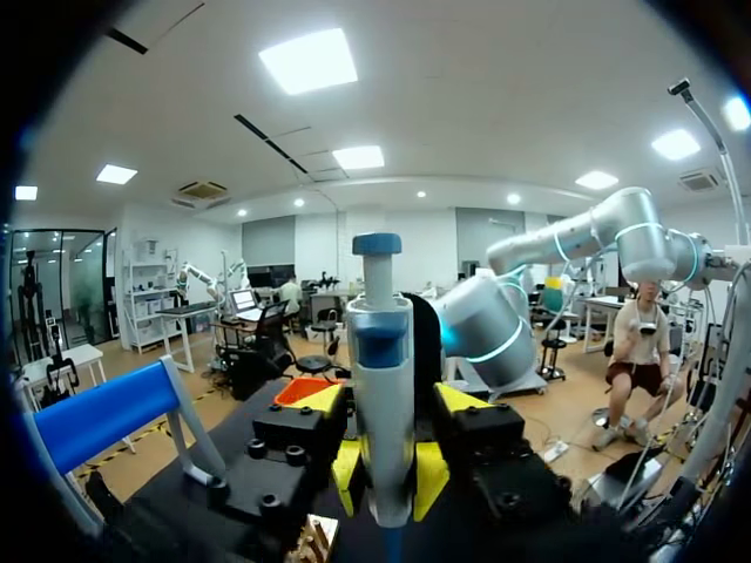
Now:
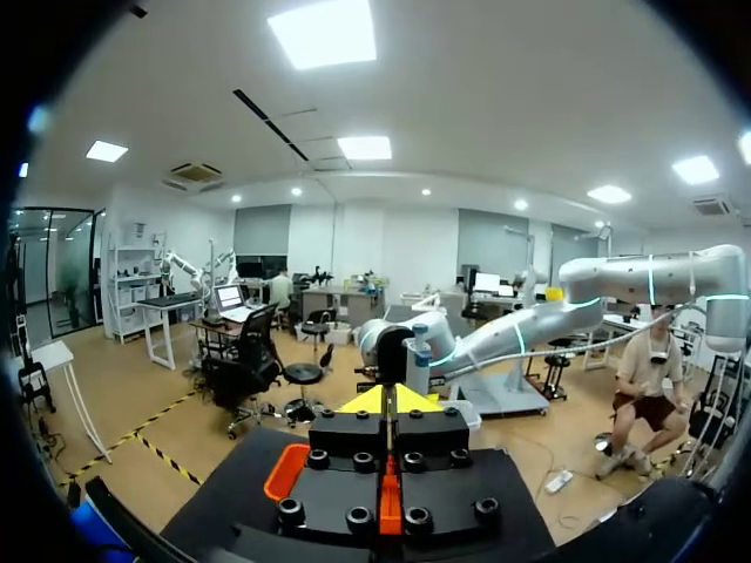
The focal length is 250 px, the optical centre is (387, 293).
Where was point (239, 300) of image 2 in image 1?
[253, 303]
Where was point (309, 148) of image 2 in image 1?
[307, 162]
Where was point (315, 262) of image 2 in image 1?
[321, 268]
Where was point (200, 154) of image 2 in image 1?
[206, 173]
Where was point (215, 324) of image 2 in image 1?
[232, 323]
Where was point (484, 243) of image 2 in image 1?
[482, 239]
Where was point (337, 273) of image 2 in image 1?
[343, 277]
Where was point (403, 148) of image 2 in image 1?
[394, 155]
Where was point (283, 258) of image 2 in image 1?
[290, 267]
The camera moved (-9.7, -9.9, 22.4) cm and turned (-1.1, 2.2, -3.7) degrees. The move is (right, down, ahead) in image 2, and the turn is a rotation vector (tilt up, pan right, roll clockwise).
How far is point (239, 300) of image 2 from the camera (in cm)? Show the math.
Same point in image 1: (253, 303)
Lens distortion: too large to triangulate
Depth: about 196.4 cm
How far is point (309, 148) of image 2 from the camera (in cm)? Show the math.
Same point in image 1: (307, 162)
Lens distortion: too large to triangulate
Depth: about 259.5 cm
